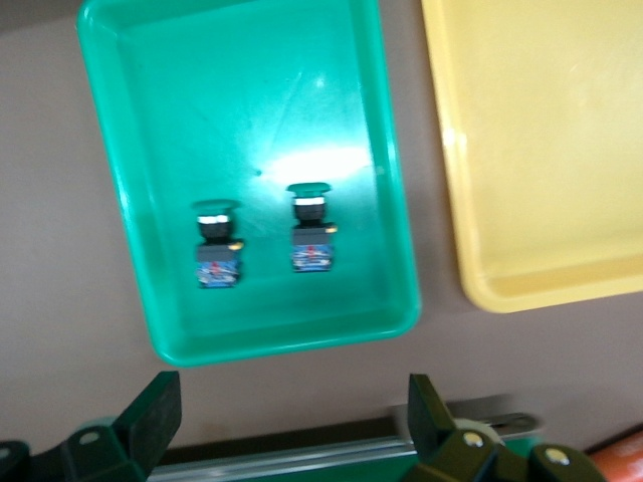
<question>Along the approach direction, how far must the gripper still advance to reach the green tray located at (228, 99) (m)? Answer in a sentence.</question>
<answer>The forward distance from the fingertips along the gripper's pointing direction to the green tray located at (228, 99) is 0.210 m.</answer>
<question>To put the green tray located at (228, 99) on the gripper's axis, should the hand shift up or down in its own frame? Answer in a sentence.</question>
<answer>For pointing at the green tray located at (228, 99), the required vertical shift in the gripper's frame is up.</answer>
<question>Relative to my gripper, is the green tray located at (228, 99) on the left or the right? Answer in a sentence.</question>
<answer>Compared with the jaws, the green tray located at (228, 99) is off to the left.</answer>
